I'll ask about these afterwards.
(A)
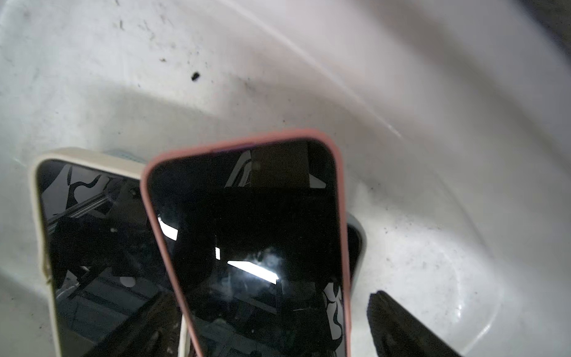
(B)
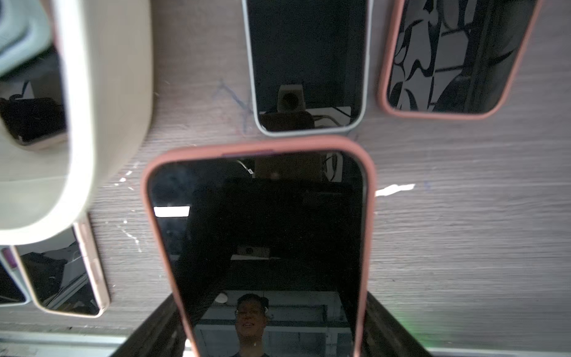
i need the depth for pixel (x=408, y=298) approximately 0.185 m
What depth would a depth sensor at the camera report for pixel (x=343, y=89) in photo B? approximately 0.131 m
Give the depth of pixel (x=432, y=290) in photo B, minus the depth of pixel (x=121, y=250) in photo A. 0.082 m
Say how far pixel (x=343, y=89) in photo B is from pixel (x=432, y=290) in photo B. approximately 0.174 m
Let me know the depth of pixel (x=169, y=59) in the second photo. approximately 0.135 m
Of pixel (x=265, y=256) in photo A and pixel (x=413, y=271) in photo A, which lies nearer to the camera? pixel (x=265, y=256) in photo A
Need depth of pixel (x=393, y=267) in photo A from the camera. approximately 0.128 m
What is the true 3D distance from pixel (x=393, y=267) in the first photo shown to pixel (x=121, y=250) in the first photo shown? approximately 0.151 m
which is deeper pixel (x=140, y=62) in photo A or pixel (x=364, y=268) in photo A pixel (x=364, y=268) in photo A
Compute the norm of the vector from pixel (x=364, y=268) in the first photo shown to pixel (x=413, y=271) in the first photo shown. approximately 0.029 m
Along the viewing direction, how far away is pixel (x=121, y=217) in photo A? approximately 0.094 m
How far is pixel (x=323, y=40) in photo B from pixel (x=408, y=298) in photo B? approximately 0.203 m
